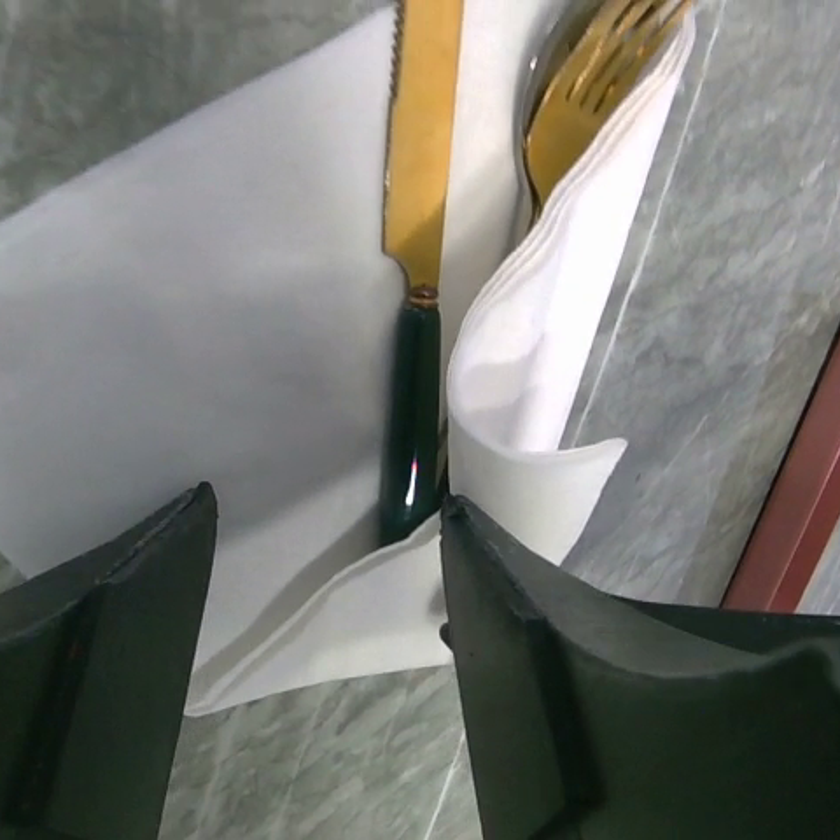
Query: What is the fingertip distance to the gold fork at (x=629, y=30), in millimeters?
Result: My estimate: 131 mm.
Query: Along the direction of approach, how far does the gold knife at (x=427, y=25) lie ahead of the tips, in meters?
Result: 0.073 m from the fingertips.
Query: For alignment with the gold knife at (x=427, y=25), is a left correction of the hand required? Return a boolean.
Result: False
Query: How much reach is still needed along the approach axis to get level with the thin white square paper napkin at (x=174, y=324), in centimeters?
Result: About 2.0 cm, forward only.
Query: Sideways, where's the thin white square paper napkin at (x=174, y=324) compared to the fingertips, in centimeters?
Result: It's 3.0 cm to the left.
